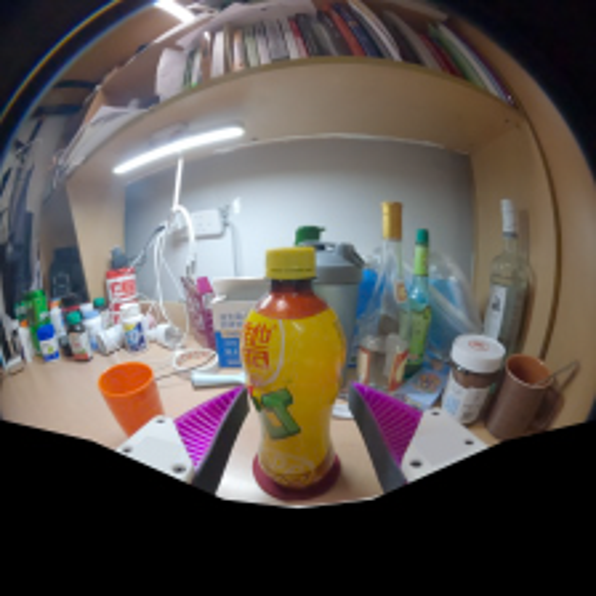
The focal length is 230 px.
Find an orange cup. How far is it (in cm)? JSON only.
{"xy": [131, 400], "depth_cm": 16.2}
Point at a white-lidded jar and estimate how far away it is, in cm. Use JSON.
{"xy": [477, 360], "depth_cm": 19.4}
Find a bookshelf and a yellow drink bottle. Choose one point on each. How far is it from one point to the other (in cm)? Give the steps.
Bookshelf: at (270, 107), depth ≈ 27.5 cm
Yellow drink bottle: at (294, 347), depth ≈ 11.3 cm
Offset across the image ≈ 32.9 cm
Depth offset = 27.5 - 11.3 = 16.2 cm
Distance = √(offset across the image² + depth offset²) = √(32.9² + 16.2²) = 36.7 cm
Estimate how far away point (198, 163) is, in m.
0.585
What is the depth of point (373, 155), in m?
0.505
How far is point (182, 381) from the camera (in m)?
0.349
